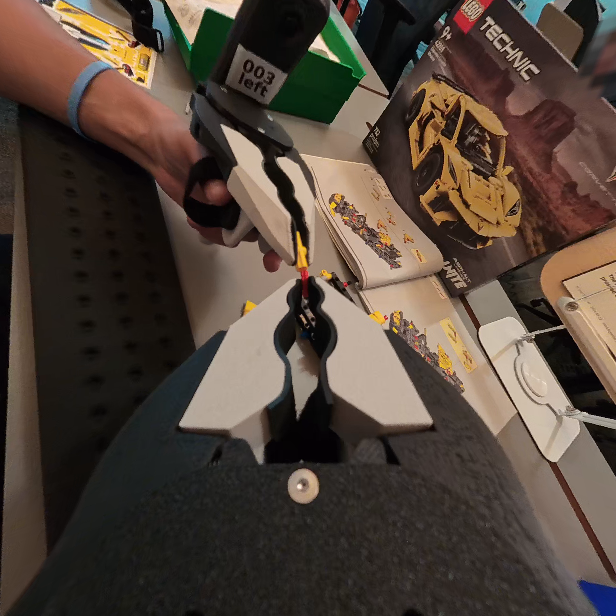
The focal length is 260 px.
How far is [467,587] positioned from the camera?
0.038 meters

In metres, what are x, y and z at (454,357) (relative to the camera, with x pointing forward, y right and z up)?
(0.398, 0.226, -0.076)

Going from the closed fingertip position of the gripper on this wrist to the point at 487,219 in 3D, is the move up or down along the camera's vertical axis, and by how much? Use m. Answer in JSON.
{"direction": "up", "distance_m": 0.123}

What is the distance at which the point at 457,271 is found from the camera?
450 mm

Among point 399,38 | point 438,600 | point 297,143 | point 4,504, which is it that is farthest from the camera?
point 399,38

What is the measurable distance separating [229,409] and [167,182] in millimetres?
249

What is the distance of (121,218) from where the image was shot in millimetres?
240

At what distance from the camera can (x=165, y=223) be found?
0.268 metres

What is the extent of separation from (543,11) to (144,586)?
7.689 ft

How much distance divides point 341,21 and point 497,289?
3.255 ft

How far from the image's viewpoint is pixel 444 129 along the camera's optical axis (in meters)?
0.426

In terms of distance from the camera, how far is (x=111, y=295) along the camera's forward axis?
209 mm

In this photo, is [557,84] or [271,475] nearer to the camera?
[271,475]

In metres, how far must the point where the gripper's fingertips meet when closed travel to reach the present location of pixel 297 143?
0.412

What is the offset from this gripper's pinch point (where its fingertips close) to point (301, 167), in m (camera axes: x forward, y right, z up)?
(0.054, -0.005, 0.097)

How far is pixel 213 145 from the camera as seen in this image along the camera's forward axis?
152 millimetres

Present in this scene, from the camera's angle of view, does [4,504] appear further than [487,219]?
No

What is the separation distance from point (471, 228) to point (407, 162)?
6.96 inches

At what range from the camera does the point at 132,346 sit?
0.661ft

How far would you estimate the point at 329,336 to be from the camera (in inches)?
3.80

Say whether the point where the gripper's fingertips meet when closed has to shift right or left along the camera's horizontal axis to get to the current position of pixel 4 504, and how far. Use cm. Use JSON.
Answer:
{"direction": "left", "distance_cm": 18.4}

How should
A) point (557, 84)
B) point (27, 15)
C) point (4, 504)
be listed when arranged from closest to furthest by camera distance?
point (4, 504) < point (27, 15) < point (557, 84)

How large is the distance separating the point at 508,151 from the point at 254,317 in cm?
46.2

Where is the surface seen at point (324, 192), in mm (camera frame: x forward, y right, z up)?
(428, 27, 190)

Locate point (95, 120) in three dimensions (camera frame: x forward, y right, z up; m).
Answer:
(0.231, -0.190, 0.168)

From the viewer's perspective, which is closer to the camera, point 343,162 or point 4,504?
point 4,504

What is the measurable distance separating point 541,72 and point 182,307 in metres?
0.516
